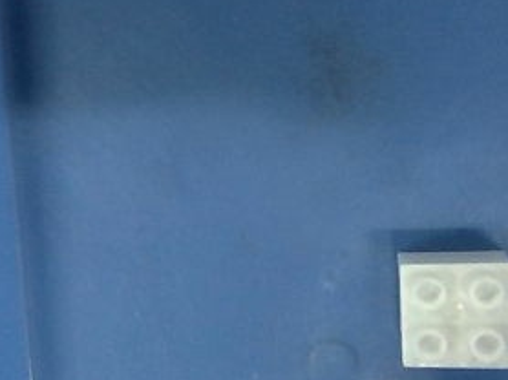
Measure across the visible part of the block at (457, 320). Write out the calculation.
Actual span ~ 3.4 cm
Edge pixels: (456, 253), (458, 368)
Span in pixels = sqrt((458 - 456)**2 + (368 - 253)**2) = 115 px
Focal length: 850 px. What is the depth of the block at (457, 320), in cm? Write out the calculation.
Depth = focal length * actual span / span in pixels = 850 * 3.4 / 115 = 25.1 cm
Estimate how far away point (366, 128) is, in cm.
26.7
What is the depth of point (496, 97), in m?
0.26
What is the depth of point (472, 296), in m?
0.25
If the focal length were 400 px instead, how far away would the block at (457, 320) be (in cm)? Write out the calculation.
Depth = focal length * actual span / span in pixels = 400 * 3.4 / 115 = 11.8 cm
